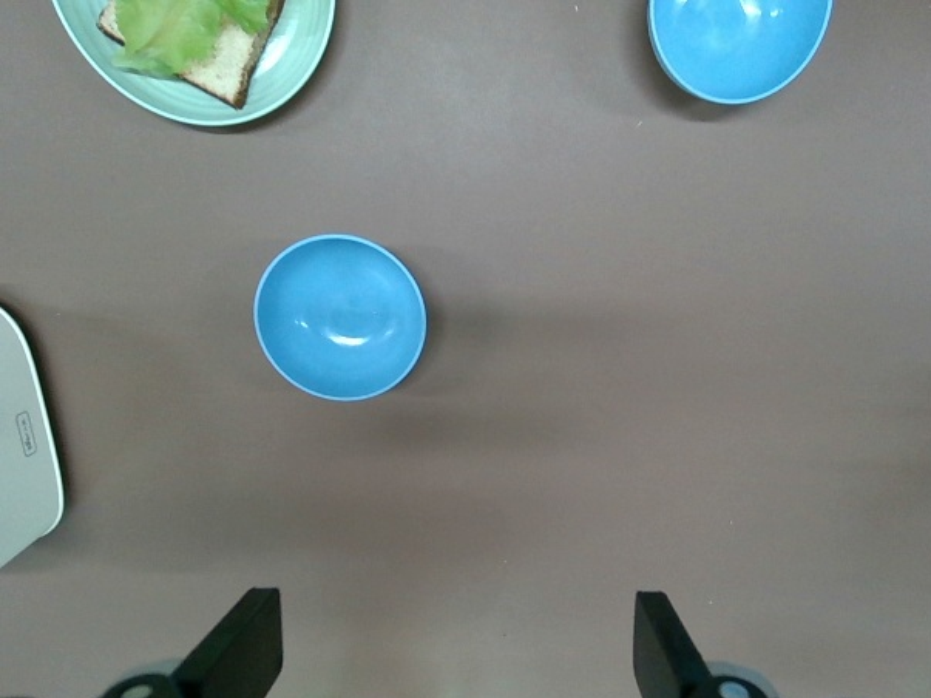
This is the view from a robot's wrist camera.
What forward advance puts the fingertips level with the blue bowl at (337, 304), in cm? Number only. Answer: 34.6
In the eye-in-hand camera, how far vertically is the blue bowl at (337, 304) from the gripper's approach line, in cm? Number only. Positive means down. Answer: -9.3
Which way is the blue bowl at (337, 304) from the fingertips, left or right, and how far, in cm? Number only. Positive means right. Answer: -12.6
